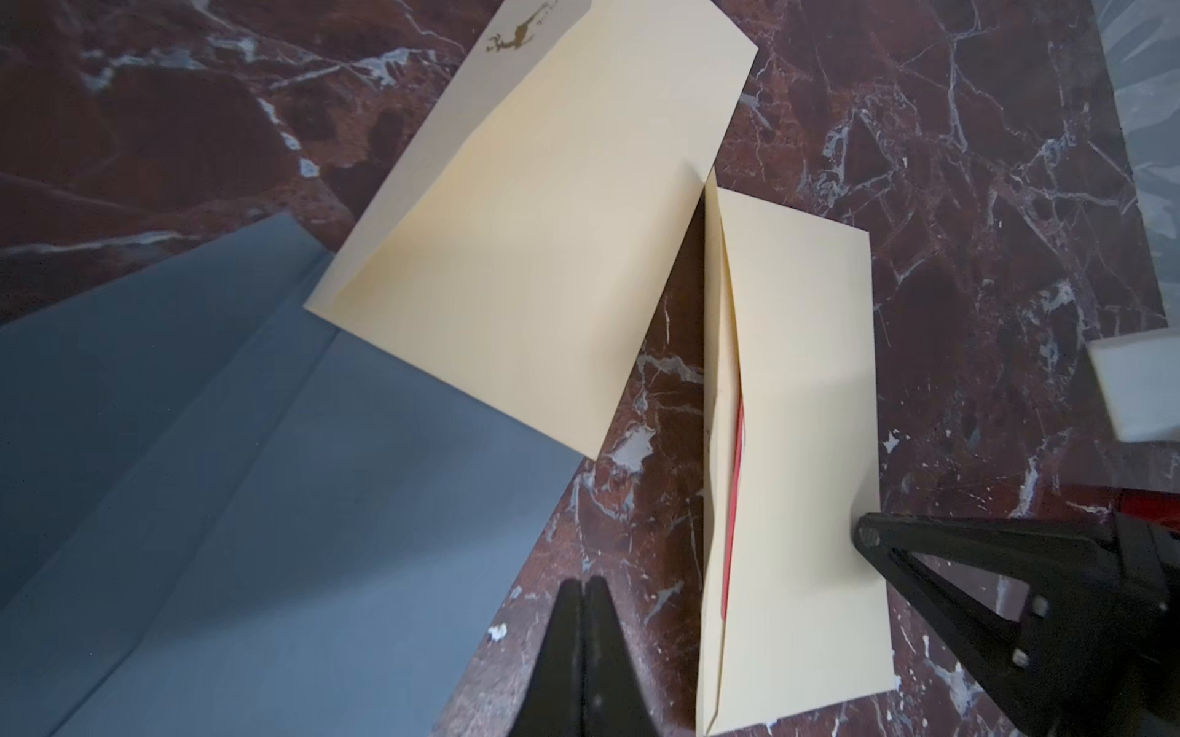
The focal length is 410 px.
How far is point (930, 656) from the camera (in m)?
0.219
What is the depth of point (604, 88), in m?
0.181
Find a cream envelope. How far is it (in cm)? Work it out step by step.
Location: (501, 267)
Opposite edges: (429, 114), (679, 244)
Span in pixels = √((679 − 429)² + (244 − 114)²) = 282 px
Actual span ≈ 11.1 cm
Distance = focal length × actual span ÷ span in pixels = 410 × 11.1 ÷ 282 = 16.1 cm
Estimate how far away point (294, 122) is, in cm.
13.7
